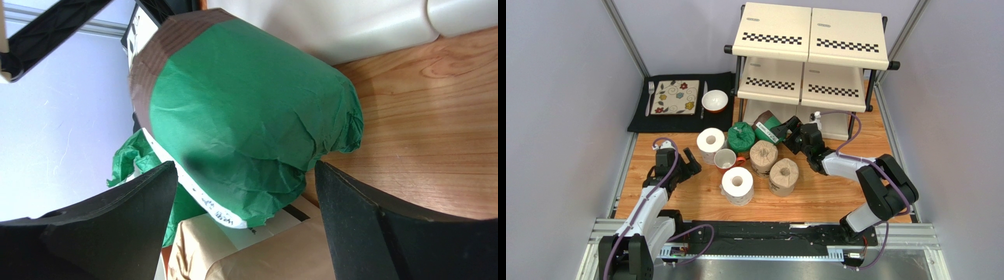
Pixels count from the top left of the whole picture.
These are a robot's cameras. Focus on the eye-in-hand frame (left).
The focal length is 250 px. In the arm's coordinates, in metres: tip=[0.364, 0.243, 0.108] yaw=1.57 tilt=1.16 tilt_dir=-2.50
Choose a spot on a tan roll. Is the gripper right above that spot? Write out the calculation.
Tan roll: pixel (263, 251)
Going straight down, the gripper lands at: (244, 167)
Error right in the image ~ -0.001 m
Error up in the image ~ -0.056 m
Image right, in the arm's axes = (cos(yaw), sin(yaw)) = (cos(1.57), sin(1.57)) = (0.001, 1.000)
Image up, in the arm's axes = (-sin(yaw), cos(yaw)) = (-1.000, 0.001)
Move = error right * image right + error up * image up = -0.001 * (0.001, 1.000) + (-0.056) * (-1.000, 0.001) = (0.056, -0.001) m
Goal = tip + move = (0.364, 0.243) + (0.056, -0.001) = (0.420, 0.242) m
Distance to move = sqrt(0.056**2 + (-0.001)**2) = 0.056 m
Lined up (within 0.02 m)? 0.056 >= 0.02, so no
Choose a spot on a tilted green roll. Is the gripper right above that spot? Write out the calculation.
Tilted green roll: pixel (251, 122)
Going straight down, the gripper lands at: (244, 167)
Error right in the image ~ 0.027 m
Error up in the image ~ 0.027 m
Image right, in the arm's axes = (cos(yaw), sin(yaw)) = (cos(1.57), sin(1.57)) = (0.001, 1.000)
Image up, in the arm's axes = (-sin(yaw), cos(yaw)) = (-1.000, 0.001)
Move = error right * image right + error up * image up = 0.027 * (0.001, 1.000) + 0.027 * (-1.000, 0.001) = (-0.027, 0.027) m
Goal = tip + move = (0.364, 0.243) + (-0.027, 0.027) = (0.337, 0.270) m
Distance to move = sqrt((-0.027)**2 + 0.027**2) = 0.038 m
Lined up (within 0.02 m)? 0.038 >= 0.02, so no
